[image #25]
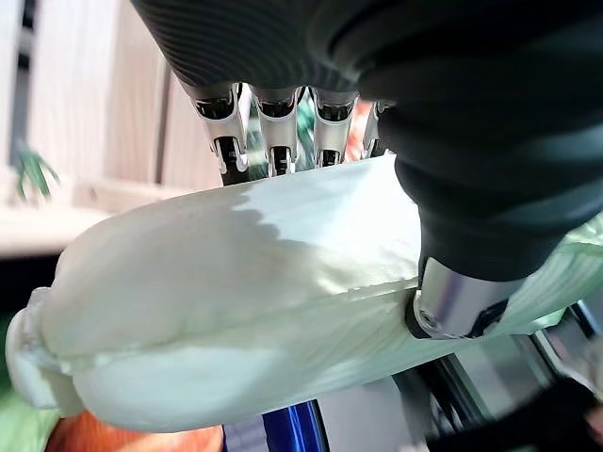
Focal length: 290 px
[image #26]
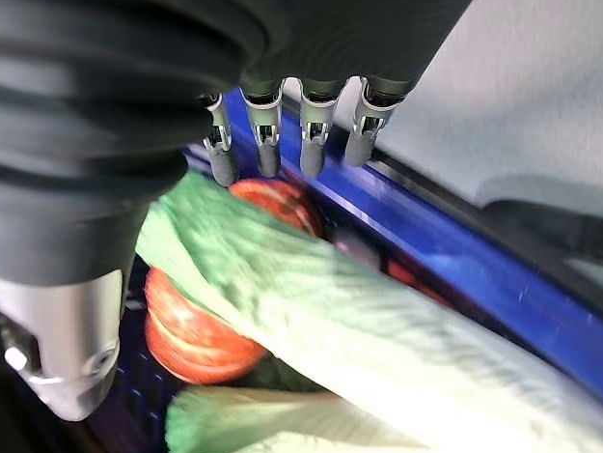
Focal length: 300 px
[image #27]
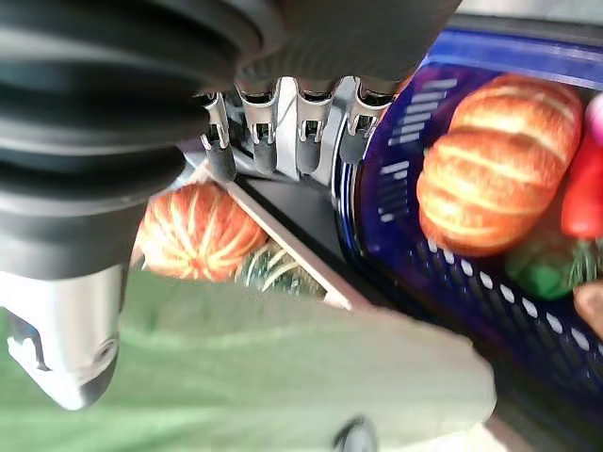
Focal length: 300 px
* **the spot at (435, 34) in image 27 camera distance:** 7.8 cm
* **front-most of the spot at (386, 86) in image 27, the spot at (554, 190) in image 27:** The spot at (386, 86) in image 27
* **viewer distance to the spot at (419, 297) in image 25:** 8.4 cm
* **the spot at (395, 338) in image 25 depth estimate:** 10.0 cm
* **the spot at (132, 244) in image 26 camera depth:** 6.3 cm
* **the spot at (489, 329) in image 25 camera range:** 8.6 cm
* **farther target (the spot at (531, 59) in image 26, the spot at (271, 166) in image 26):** The spot at (531, 59) in image 26
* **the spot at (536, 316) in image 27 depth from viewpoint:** 37.7 cm
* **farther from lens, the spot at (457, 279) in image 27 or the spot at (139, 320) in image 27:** The spot at (457, 279) in image 27
